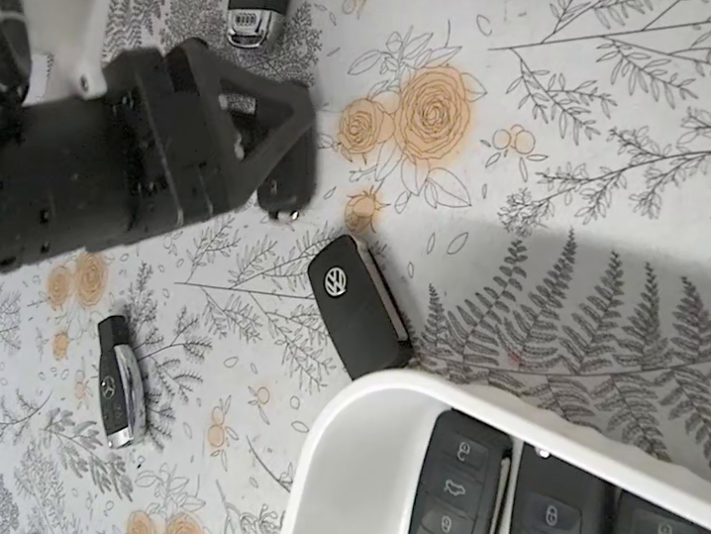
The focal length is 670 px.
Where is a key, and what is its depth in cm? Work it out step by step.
Location: (465, 459)
Edges: (415, 495), (496, 516)
Size in pixels = √((496 - 415)² + (516 - 495)²) = 84 px
Real size ≈ 3.3 cm
Depth = focal length · real size / size in pixels = 670 · 3.3 / 84 = 26.3 cm
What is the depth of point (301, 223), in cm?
34.8
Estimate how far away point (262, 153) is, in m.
0.301
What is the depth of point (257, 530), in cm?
34.3
